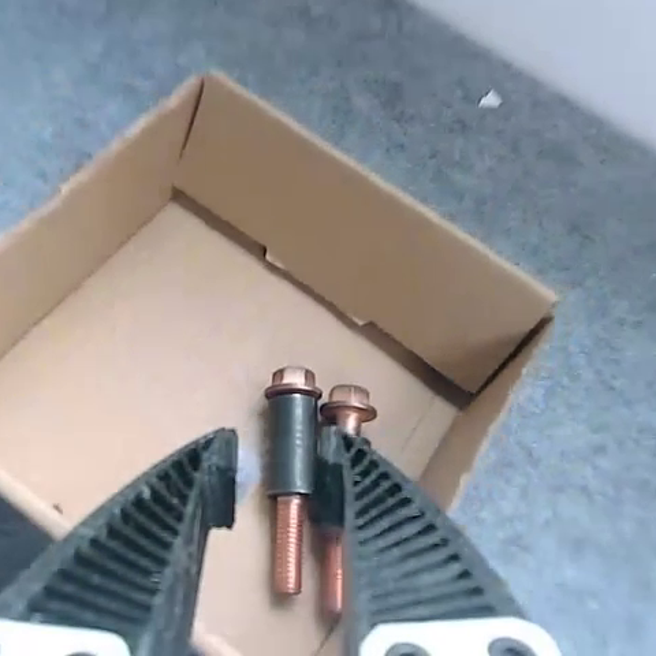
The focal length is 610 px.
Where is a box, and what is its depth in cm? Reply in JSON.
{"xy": [220, 249], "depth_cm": 25.6}
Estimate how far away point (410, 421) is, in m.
0.237
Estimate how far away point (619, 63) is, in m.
0.294
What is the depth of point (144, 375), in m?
0.230
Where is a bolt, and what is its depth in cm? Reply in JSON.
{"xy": [293, 392], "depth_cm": 21.5}
